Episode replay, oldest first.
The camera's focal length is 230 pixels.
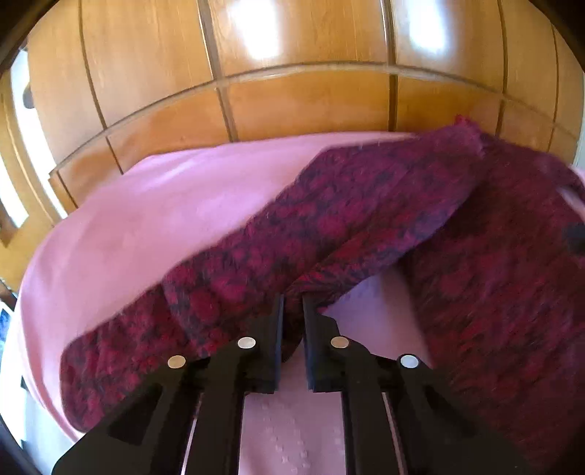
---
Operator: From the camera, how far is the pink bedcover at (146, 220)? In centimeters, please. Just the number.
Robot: 23.9
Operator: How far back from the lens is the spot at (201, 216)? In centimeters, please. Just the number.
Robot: 22.1
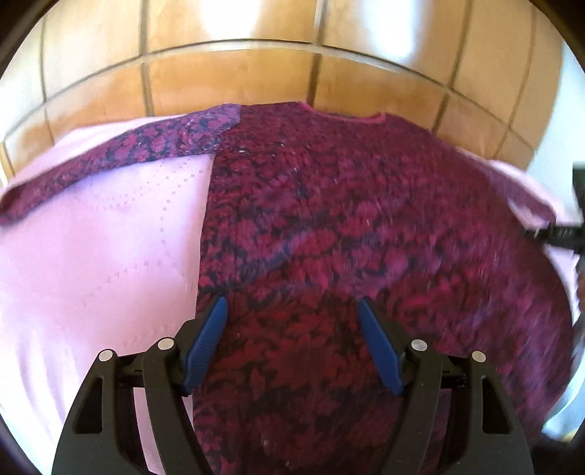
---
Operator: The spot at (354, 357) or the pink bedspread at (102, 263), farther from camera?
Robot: pink bedspread at (102, 263)
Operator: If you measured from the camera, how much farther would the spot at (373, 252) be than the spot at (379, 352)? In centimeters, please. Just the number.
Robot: 5.9
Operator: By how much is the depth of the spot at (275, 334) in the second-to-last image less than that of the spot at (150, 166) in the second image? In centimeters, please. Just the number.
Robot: 12.5
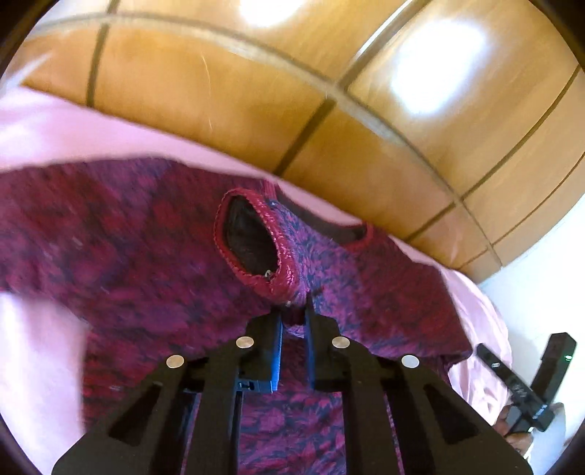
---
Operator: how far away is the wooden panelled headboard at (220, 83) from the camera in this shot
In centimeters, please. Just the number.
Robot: 25.9
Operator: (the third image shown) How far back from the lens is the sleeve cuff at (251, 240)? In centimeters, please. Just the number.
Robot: 12.8
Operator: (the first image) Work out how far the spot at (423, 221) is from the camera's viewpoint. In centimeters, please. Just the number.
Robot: 11.1
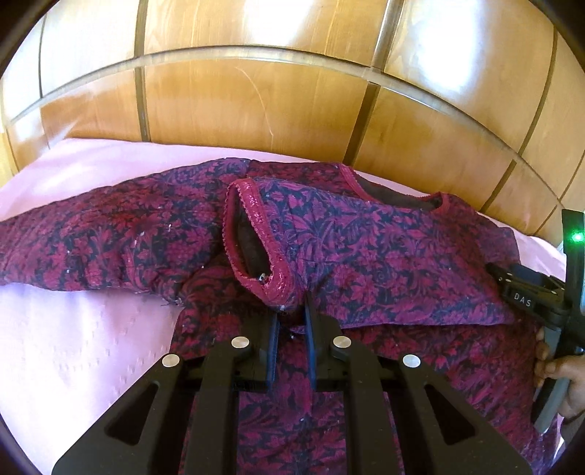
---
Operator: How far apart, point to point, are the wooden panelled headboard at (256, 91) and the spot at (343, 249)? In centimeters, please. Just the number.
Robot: 30.9
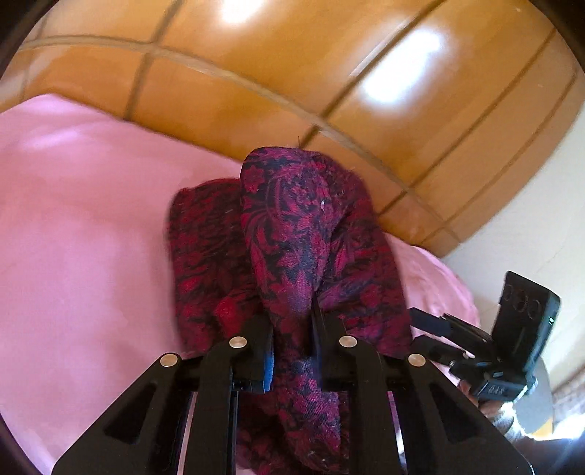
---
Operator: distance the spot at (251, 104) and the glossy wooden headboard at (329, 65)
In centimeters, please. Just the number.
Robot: 17.3
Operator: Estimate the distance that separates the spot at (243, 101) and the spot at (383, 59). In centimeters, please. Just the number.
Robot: 30.5
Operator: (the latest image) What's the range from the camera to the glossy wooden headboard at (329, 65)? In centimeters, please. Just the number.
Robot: 33.5
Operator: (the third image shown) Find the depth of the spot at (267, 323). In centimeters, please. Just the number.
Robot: 9.1
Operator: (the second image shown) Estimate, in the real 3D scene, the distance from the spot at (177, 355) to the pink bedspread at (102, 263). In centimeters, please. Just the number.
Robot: 12.8
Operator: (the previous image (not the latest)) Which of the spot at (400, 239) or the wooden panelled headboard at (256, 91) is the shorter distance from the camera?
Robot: spot at (400, 239)
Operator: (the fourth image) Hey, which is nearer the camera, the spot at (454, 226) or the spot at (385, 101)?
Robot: spot at (454, 226)
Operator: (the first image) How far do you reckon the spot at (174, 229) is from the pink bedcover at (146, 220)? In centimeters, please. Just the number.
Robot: 6.4
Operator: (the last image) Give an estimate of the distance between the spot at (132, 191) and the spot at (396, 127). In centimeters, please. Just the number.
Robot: 55.9
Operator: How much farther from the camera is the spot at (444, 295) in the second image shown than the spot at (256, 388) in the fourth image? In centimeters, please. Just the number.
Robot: 5.5
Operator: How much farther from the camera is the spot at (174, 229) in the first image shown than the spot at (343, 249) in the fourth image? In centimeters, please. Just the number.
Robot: 7.2
